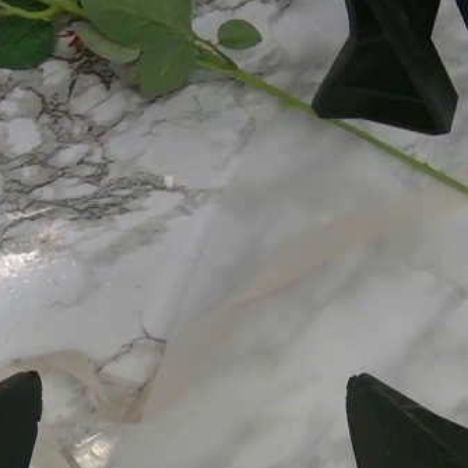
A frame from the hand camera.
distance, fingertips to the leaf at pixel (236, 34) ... 26.4 centimeters.
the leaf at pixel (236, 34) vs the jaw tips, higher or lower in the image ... Higher.
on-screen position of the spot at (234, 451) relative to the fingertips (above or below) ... Below.
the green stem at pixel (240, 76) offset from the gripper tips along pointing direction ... 27.7 centimeters.
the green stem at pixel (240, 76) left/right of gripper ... Right.
